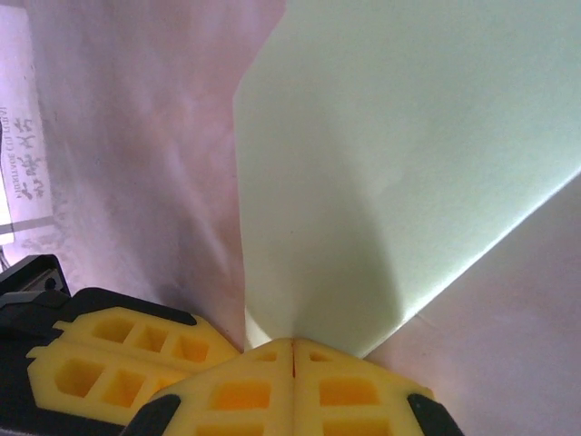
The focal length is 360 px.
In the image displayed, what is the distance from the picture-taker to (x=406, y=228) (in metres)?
0.064

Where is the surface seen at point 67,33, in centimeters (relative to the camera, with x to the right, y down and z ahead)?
(-9.9, -8.4, 15.7)

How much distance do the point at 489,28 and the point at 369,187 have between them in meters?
0.030

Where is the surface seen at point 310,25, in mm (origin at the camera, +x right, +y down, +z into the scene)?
(4, -39, 70)

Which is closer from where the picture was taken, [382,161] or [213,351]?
[382,161]

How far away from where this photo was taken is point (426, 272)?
0.209 feet

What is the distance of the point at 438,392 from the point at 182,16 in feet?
0.363

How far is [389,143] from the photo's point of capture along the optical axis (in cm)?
6.3

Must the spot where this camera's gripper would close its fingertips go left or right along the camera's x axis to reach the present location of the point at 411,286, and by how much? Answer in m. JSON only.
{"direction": "right", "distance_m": 0.022}

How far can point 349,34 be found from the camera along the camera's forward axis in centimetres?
6.4

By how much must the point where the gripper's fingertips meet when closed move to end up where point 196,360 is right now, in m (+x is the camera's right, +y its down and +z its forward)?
(-0.031, 0.010, 0.022)

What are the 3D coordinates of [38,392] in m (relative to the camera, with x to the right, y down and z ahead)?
(-0.059, 0.040, 0.082)

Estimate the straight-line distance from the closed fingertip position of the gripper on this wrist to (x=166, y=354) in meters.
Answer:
0.039

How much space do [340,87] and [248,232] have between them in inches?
1.86

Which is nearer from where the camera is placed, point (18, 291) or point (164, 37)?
point (164, 37)

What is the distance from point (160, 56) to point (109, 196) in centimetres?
8.2

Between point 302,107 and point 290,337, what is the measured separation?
0.055m

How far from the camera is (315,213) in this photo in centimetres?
7.9

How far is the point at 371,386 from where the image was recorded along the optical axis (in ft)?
0.222

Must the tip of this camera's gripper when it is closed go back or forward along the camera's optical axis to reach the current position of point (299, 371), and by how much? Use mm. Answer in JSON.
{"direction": "back", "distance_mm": 22}

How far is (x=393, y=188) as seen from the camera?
64 mm

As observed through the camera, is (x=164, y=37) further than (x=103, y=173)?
No

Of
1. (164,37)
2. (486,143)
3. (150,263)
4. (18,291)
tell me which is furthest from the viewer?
(150,263)

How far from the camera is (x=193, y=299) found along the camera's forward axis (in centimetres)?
13.1

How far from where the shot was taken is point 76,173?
192 millimetres

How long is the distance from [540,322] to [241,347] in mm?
85

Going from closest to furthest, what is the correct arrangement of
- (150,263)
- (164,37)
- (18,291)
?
1. (164,37)
2. (18,291)
3. (150,263)
